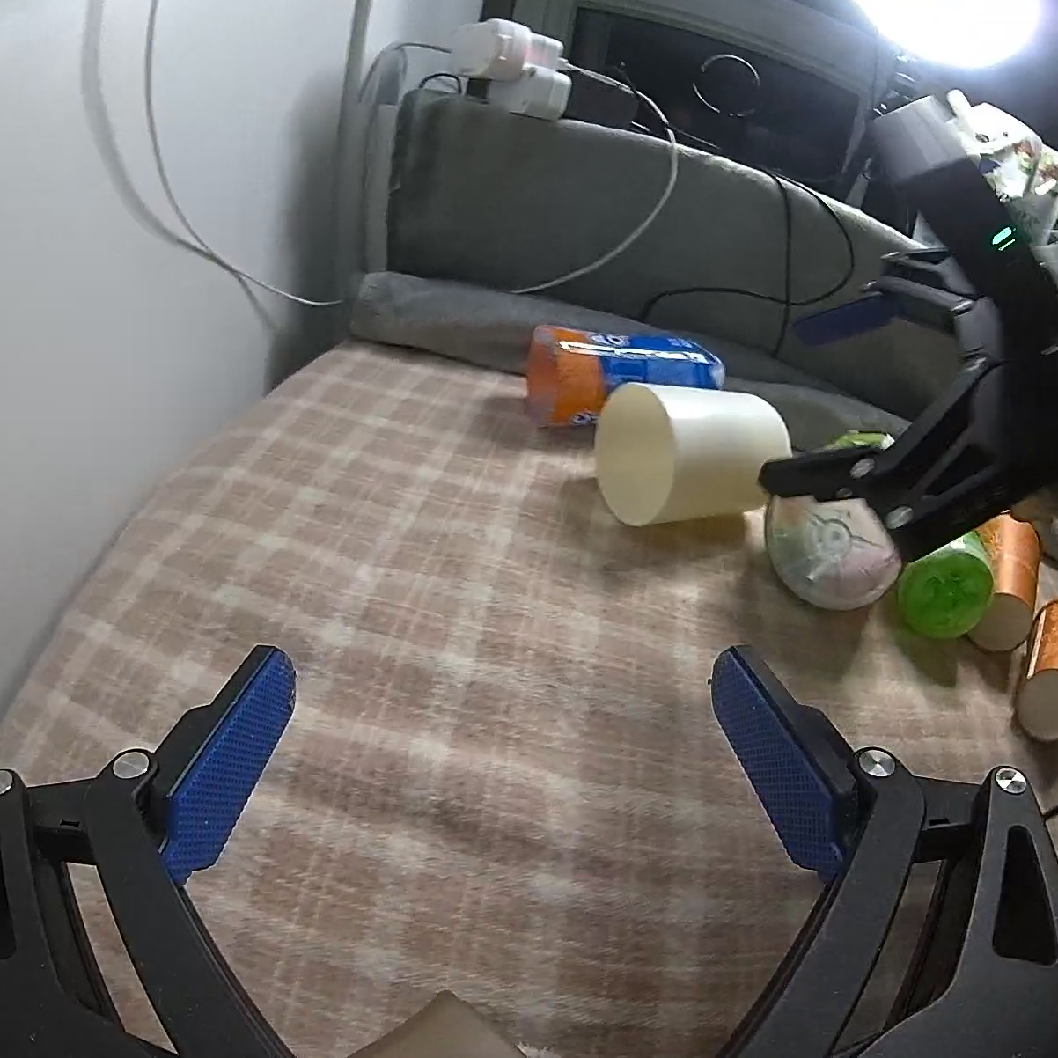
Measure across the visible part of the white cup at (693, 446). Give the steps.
Actual size ≈ 6.6 cm
Edges: (693, 388), (693, 517)
Size in pixels = 517 - 388 = 129 px
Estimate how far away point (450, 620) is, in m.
0.218
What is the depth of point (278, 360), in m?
0.415
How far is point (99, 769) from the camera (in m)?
0.133
